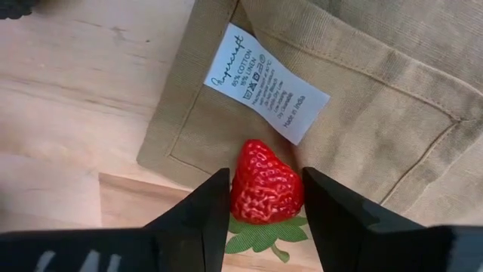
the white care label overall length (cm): 4.4
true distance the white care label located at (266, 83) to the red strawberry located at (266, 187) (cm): 3.9
